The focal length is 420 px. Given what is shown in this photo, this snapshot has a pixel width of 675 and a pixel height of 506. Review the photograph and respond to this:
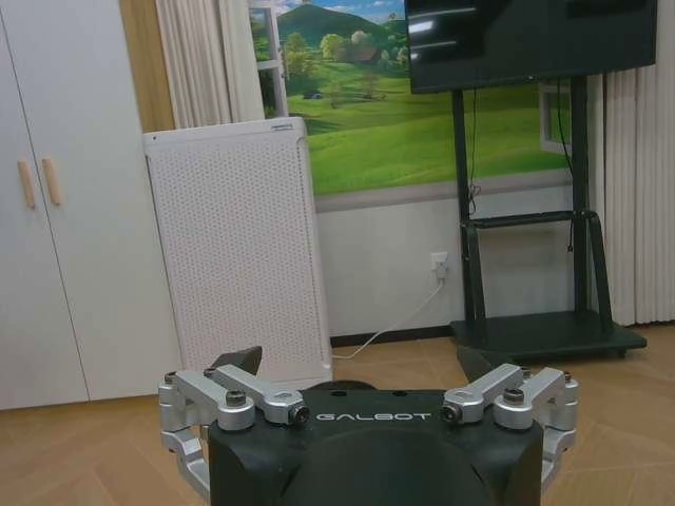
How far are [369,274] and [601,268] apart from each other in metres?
1.02

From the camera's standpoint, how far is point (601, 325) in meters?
1.77

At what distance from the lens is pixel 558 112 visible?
1.93 metres

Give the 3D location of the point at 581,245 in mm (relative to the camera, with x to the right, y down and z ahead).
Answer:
(1115, -66, 1900)

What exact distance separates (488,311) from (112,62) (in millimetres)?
1937

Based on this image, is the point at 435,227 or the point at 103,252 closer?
the point at 103,252

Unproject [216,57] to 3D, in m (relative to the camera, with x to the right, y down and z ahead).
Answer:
(-0.518, -0.855, 1.745)

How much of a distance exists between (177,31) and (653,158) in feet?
6.99

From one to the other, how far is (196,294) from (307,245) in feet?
1.48

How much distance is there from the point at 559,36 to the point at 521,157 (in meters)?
0.52

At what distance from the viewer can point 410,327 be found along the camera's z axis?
212.4cm

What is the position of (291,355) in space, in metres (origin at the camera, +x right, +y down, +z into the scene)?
(-0.181, 0.366, 1.577)

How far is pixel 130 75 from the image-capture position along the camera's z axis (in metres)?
1.44

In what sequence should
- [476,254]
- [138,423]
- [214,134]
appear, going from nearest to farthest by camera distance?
[214,134], [138,423], [476,254]

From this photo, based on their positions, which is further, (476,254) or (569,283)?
(569,283)

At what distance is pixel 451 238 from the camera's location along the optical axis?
6.705 feet

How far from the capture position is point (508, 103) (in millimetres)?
1926

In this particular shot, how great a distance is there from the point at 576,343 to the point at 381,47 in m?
1.53

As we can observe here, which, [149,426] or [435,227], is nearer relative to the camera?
[149,426]

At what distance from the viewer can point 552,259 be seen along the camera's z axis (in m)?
2.06

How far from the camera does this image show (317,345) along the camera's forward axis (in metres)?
1.57

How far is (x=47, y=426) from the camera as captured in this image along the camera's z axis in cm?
163.4

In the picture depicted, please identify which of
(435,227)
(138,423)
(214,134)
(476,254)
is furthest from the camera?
(435,227)
